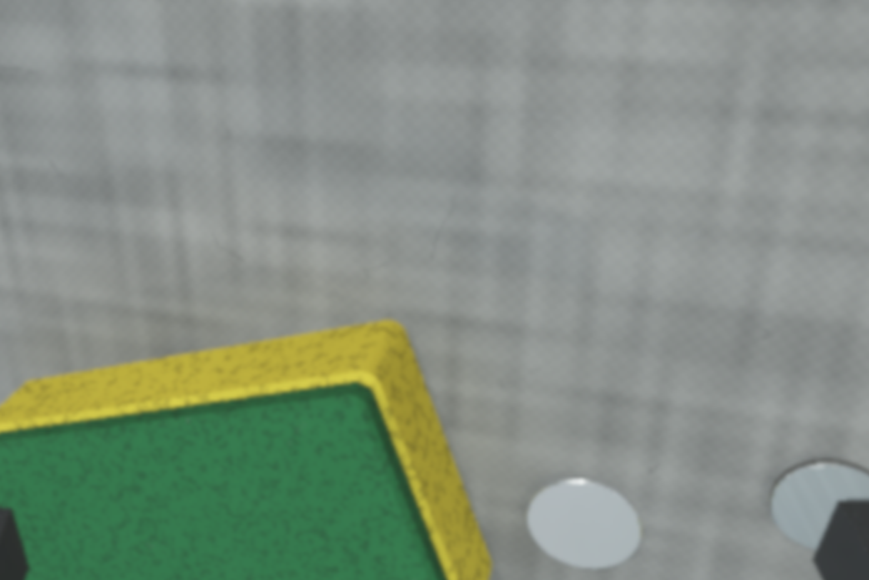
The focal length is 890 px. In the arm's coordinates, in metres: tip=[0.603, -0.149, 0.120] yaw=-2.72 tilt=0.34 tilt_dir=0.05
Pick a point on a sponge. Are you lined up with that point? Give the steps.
Sponge: pixel (242, 509)
Going straight down, the gripper lands at: (502, 299)
Error right in the picture ≈ -0.040 m
Error up in the picture ≈ -0.036 m
Picture right, in the arm's axes = (cos(yaw), sin(yaw)) = (cos(-2.72), sin(-2.72)) = (-0.912, -0.409)
Picture up, in the arm's axes = (-sin(yaw), cos(yaw)) = (0.409, -0.912)
Move = error right × picture right + error up × picture up = -0.040 × (-0.912, -0.409) + (-0.036) × (0.409, -0.912) = (0.022, 0.049) m
New position = tip + move = (0.603, -0.149) + (0.022, 0.049) = (0.625, -0.100) m
Length of the move = √(0.022² + 0.049²) = 0.054 m
Lined up (within 0.02 m)? 0.054 ≥ 0.02, so no
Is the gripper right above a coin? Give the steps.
Coin: pixel (583, 521)
Going straight down, the gripper lands at: (502, 299)
Error right in the picture ≈ 0.020 m
Error up in the picture ≈ -0.045 m
Picture right, in the arm's axes = (cos(yaw), sin(yaw)) = (cos(-2.72), sin(-2.72)) = (-0.912, -0.409)
Picture up, in the arm's axes = (-sin(yaw), cos(yaw)) = (0.409, -0.912)
Move = error right × picture right + error up × picture up = 0.020 × (-0.912, -0.409) + (-0.045) × (0.409, -0.912) = (-0.037, 0.033) m
New position = tip + move = (0.603, -0.149) + (-0.037, 0.033) = (0.566, -0.116) m
Length of the move = √((-0.037)² + 0.033²) = 0.050 m
Lined up (within 0.02 m)? 0.050 ≥ 0.02, so no
